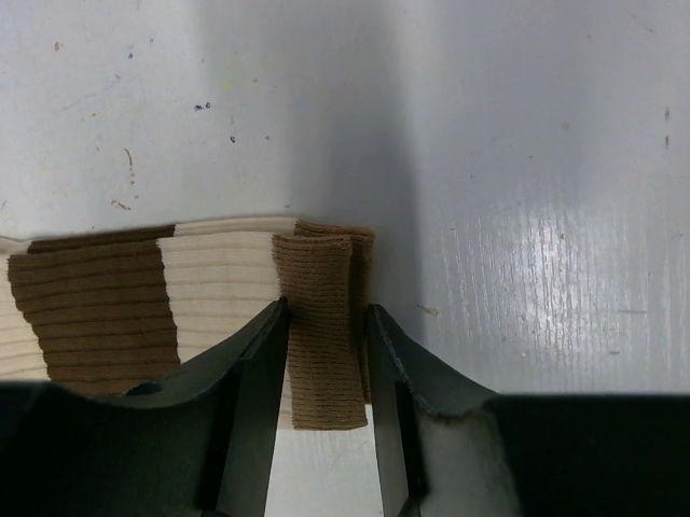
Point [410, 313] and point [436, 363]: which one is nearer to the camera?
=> point [436, 363]
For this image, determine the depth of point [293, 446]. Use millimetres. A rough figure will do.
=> 170mm
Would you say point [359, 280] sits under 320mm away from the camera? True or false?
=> true
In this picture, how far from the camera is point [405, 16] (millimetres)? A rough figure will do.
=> 131mm
